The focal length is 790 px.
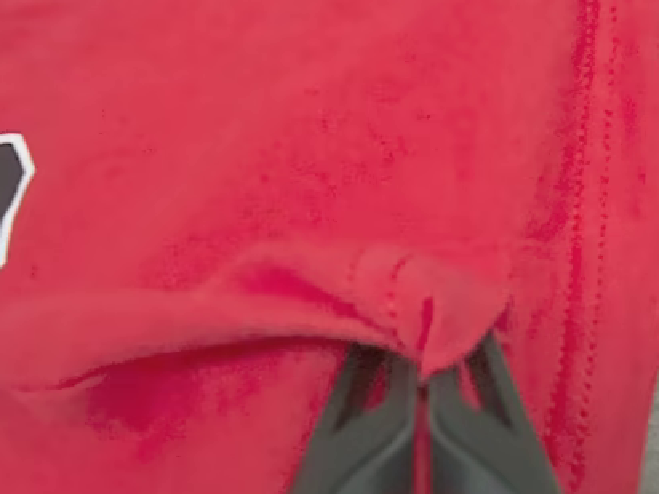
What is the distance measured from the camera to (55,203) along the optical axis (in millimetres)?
176

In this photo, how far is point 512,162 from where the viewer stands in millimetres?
138

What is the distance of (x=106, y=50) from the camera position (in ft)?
0.623

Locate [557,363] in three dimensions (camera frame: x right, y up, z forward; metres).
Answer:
(0.036, -0.019, 0.124)

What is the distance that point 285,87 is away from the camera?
0.161 meters

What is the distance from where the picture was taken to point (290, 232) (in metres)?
0.148

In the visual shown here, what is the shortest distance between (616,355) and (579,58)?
0.055 meters

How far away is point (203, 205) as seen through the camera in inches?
6.21

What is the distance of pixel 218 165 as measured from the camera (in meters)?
0.160

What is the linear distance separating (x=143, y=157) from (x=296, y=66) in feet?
0.127

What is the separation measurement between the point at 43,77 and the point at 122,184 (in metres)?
0.042

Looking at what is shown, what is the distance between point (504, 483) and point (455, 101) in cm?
9.0

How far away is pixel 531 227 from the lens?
0.434ft

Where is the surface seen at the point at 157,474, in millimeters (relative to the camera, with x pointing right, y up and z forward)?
(-28, -38, 134)

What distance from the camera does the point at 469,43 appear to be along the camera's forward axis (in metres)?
0.149

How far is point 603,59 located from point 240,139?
2.81 inches

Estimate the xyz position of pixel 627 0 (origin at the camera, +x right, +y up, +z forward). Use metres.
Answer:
(0.056, 0.046, 0.144)
